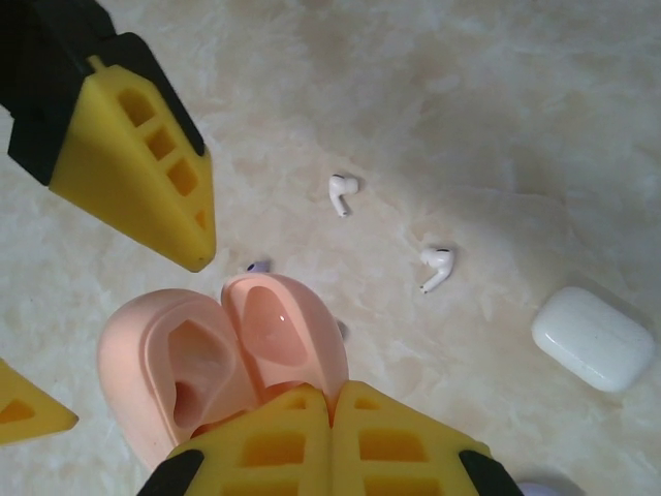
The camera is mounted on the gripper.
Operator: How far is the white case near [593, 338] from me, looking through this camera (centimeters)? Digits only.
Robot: 22.9
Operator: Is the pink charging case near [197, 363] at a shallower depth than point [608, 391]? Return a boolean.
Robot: True
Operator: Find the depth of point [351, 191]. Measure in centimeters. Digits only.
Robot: 30.6
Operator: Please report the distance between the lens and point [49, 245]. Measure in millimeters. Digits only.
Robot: 371
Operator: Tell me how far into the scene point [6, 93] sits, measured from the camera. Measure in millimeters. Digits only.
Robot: 114
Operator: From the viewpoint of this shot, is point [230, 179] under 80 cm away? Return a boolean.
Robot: True
